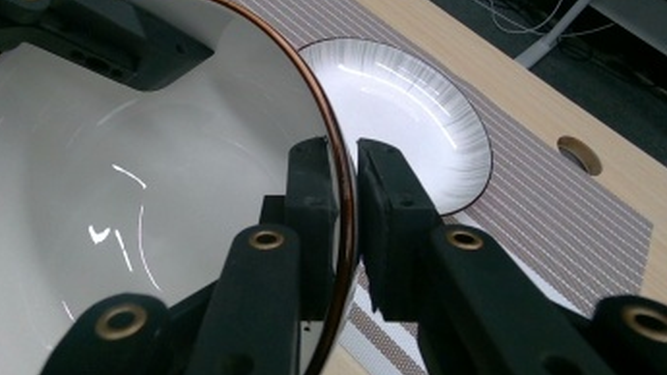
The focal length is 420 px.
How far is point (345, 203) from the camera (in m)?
0.076
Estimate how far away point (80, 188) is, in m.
0.140
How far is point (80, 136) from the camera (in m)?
0.136
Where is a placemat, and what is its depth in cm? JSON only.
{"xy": [559, 223], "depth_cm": 35.7}
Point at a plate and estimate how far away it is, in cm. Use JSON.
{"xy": [401, 105], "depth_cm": 38.0}
